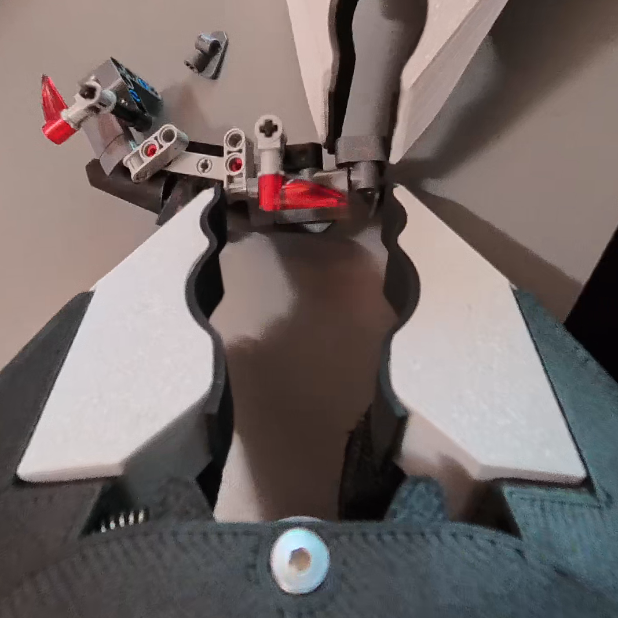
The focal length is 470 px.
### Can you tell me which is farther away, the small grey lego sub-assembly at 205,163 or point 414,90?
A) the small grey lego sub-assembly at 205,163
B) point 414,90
A)

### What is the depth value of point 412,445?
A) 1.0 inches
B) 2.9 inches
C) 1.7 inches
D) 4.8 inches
B)

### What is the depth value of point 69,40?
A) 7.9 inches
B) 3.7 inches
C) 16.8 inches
A)

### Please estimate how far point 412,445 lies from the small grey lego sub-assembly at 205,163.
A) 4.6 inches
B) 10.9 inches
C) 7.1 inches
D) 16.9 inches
A)

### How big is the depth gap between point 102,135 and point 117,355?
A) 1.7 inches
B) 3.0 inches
B)

